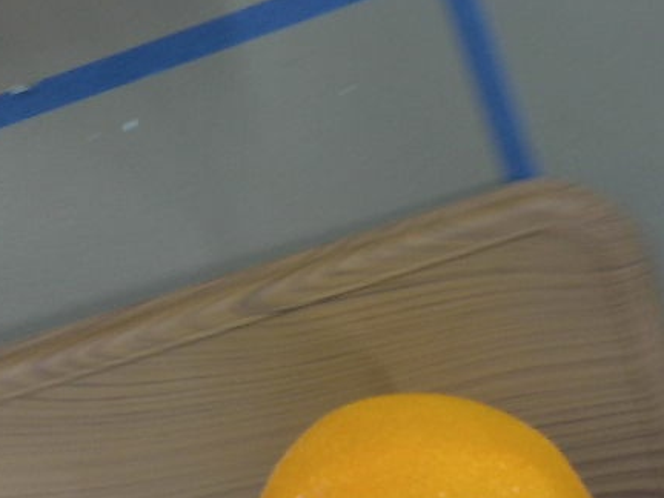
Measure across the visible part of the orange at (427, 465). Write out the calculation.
Actual size ≈ 6.4 cm
Edge pixels: (277, 465), (569, 465)
Apparent size = 569 - 277 = 292 px
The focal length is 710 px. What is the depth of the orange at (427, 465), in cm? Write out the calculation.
Distance from the camera = focal length × actual size / apparent size = 710 × 6.4 / 292 = 15.6 cm
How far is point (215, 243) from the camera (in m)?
0.219
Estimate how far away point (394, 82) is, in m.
0.224
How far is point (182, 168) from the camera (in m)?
0.221
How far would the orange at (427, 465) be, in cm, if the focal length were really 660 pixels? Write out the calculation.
Distance from the camera = focal length × actual size / apparent size = 660 × 6.4 / 292 = 14.5 cm
